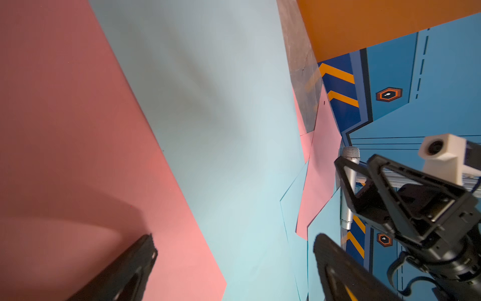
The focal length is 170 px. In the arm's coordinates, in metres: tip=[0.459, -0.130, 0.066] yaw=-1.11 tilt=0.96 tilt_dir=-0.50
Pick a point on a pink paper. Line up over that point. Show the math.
Pink paper: at (326, 139)
Spot straight below the gripper: (190, 222)
Error right in the image ≈ 0.366 m
Error up in the image ≈ 0.075 m
Image right, in the arm's axes = (cos(yaw), sin(yaw)) = (cos(-1.11), sin(-1.11)) = (0.445, -0.896)
Image up, in the arm's axes = (-sin(yaw), cos(yaw)) = (0.896, 0.445)
Move = error right · image right + error up · image up = 0.366 · (0.445, -0.896) + 0.075 · (0.896, 0.445) = (0.230, -0.295) m
Goal = tip + move = (0.459, -0.130) + (0.230, -0.295) = (0.689, -0.425) m
Distance to move = √(0.230² + (-0.295)²) = 0.374 m
Lined up before moving (within 0.02 m)? 0.374 ≥ 0.02, so no
